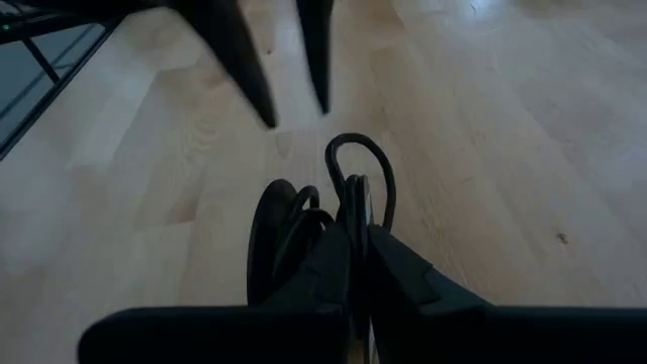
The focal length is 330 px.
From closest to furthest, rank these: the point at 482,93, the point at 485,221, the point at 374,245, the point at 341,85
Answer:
the point at 374,245
the point at 485,221
the point at 482,93
the point at 341,85

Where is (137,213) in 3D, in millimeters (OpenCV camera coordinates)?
(-114, 18, 199)

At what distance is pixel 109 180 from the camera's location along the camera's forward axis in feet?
0.737

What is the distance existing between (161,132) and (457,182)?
21.2 centimetres

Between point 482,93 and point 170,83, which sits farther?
point 170,83

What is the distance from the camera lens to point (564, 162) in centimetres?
16.7

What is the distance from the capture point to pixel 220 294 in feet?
0.508

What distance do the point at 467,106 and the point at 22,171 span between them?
0.328 m

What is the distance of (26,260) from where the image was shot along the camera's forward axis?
0.191 meters

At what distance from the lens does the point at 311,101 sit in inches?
9.43

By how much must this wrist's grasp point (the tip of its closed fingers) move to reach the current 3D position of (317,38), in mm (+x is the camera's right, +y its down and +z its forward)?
(-14, -75, 18)

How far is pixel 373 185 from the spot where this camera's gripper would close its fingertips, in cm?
7.5

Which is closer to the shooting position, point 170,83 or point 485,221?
point 485,221

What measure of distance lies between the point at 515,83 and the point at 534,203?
0.317 feet

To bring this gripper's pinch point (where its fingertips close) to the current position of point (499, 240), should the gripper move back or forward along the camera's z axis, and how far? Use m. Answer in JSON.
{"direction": "forward", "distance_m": 0.038}

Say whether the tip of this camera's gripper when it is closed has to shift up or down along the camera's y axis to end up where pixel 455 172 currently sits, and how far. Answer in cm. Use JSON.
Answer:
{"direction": "up", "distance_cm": 2.5}

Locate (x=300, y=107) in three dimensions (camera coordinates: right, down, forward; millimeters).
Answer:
(-19, -55, 237)

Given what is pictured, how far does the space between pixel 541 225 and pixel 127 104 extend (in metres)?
0.318

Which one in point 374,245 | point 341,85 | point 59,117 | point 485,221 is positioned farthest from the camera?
point 59,117

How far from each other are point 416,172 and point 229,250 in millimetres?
107

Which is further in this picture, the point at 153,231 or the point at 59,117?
the point at 59,117

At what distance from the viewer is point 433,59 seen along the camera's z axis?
0.810 feet

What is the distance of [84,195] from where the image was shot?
219mm

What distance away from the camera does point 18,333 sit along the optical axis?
0.529 ft

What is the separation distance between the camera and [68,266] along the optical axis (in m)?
0.183

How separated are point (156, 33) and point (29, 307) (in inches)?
12.72

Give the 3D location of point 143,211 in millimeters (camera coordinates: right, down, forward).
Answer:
(-112, 17, 199)
